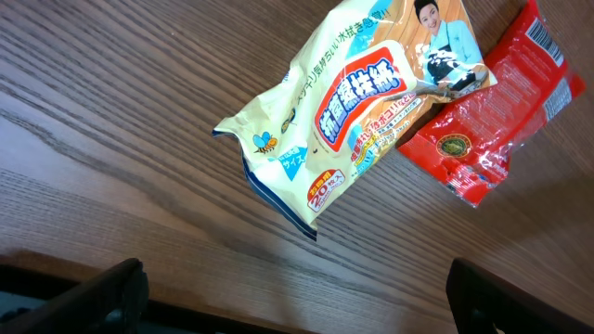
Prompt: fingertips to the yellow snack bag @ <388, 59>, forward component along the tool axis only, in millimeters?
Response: 152 mm

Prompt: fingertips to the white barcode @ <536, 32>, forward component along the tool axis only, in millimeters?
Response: 201 mm

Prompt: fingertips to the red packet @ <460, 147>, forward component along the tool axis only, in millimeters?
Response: 181 mm

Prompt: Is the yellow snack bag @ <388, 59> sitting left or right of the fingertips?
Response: right

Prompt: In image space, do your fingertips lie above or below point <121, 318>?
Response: above

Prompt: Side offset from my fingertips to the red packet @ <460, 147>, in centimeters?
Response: right: 14.7 cm

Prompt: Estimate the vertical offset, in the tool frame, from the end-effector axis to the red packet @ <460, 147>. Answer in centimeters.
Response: down: 3.1 cm

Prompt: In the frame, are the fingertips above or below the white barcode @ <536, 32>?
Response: below

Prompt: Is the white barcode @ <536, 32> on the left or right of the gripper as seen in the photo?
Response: right

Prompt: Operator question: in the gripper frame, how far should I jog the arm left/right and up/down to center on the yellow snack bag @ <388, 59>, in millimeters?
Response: right: 64 mm, up: 48 mm

